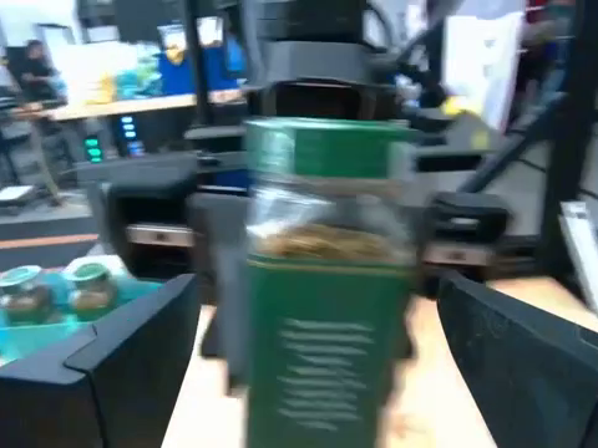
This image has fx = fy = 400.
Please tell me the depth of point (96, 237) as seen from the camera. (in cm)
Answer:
approximately 312.7 cm
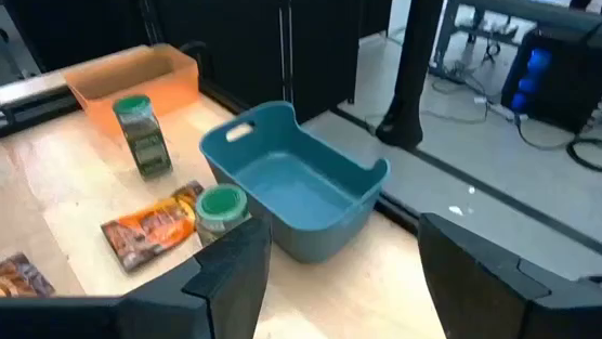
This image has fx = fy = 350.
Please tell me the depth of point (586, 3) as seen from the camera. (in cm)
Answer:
approximately 206.3 cm
